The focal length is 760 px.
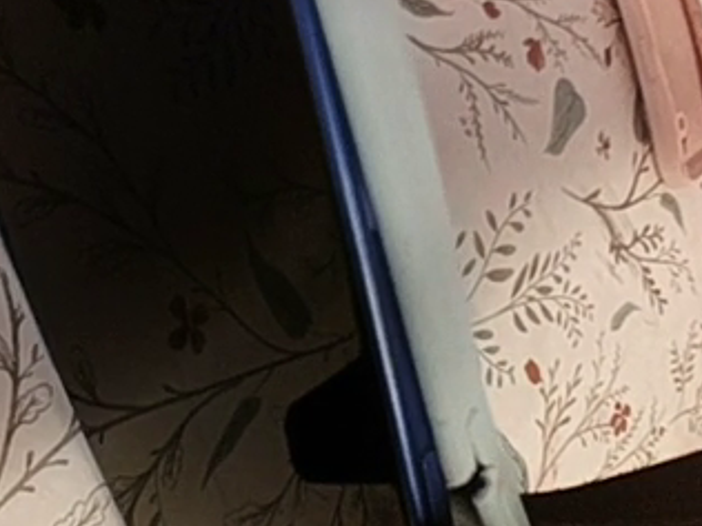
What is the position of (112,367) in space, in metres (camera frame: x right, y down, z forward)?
(-0.039, 0.017, 0.119)

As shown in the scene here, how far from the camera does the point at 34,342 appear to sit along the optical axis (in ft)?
0.440

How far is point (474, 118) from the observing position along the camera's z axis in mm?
219

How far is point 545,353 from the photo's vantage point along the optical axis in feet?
0.782

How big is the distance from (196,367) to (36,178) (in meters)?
0.041

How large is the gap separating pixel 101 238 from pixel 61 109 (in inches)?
0.76

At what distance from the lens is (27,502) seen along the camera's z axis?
0.431ft

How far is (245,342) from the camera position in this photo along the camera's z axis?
0.091 m

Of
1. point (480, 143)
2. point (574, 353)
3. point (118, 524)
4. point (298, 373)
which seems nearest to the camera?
point (298, 373)

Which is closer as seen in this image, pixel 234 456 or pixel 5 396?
pixel 234 456

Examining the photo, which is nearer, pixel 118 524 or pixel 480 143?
pixel 118 524

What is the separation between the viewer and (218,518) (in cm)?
11.7

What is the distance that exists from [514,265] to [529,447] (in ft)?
0.191

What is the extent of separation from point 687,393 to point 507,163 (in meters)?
0.159

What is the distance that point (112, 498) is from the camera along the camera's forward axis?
14.3 cm

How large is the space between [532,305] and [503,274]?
1.8cm

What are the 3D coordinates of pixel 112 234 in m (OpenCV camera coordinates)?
(-0.033, -0.004, 0.102)

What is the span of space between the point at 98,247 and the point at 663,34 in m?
0.284

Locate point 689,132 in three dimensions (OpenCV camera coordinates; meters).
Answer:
(0.155, -0.057, 0.318)

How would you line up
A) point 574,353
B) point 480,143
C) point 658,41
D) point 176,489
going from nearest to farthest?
point 176,489 < point 480,143 < point 574,353 < point 658,41

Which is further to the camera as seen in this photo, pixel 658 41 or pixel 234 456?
pixel 658 41

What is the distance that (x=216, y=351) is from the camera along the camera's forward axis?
3.78 inches

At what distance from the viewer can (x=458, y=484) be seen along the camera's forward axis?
84 mm
